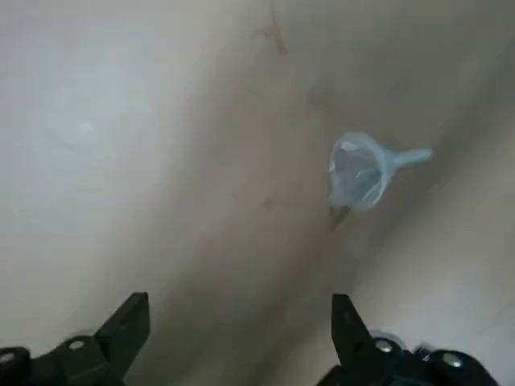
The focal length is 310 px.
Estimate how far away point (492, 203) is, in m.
0.459
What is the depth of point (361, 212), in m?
0.438
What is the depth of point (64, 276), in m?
0.422
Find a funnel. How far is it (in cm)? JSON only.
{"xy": [362, 169], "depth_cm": 41.2}
